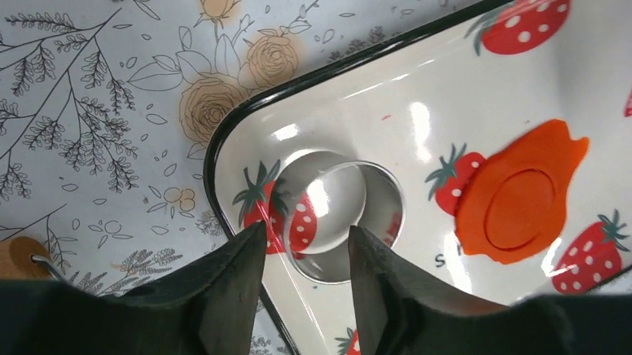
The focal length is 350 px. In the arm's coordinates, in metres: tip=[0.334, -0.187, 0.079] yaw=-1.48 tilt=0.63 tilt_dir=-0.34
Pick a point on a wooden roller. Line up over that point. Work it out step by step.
Wooden roller: at (2, 262)
Going straight down, the gripper lands at: (276, 194)
Offset right in the image ~ -0.131 m
Offset up in the image ~ -0.014 m
Image right, in the arm's axes = (cos(yaw), sin(yaw)) = (cos(-1.48), sin(-1.48)) = (0.091, -0.996)
Image up, in the arm's axes = (-sin(yaw), cos(yaw)) = (0.996, 0.091)
Move = offset right * image right + offset up * image up = -0.131 * (0.091, -0.996) + (-0.014) * (0.996, 0.091) = (-0.026, 0.129) m
Goal = tip + move = (0.334, -0.187) + (-0.026, 0.129) = (0.308, -0.058) m
Length of the move = sqrt((-0.026)**2 + 0.129**2) = 0.132 m
Lined up to begin with (within 0.02 m)? 0.132 >= 0.02, so no
